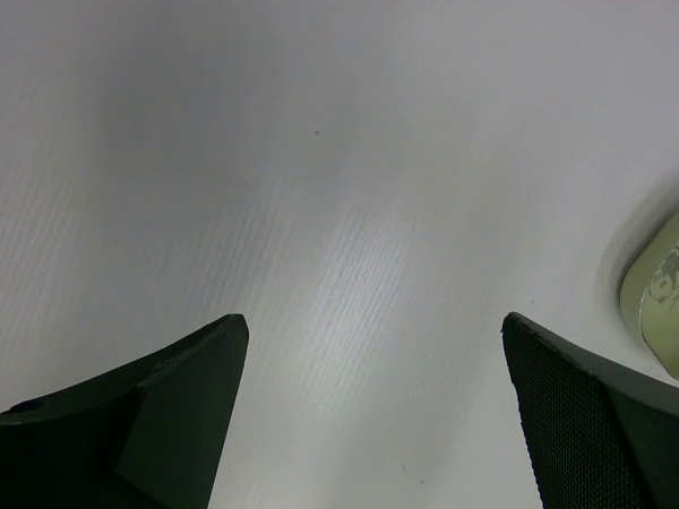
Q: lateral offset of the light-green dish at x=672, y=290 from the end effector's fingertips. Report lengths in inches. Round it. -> That's 11 inches to the right.
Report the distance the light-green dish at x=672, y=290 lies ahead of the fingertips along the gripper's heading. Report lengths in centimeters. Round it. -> I'd say 16 centimeters.
